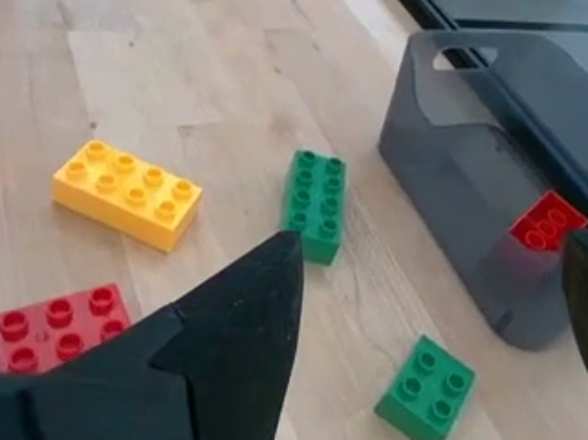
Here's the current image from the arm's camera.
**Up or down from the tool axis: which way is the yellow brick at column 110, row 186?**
down

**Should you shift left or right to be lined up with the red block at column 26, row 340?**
left

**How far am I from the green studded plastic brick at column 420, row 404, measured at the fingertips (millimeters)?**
178 mm

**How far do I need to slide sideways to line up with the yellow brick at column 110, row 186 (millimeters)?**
137 mm to the left

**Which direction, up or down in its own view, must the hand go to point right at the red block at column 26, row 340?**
down

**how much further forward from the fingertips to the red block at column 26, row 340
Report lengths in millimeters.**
90 mm

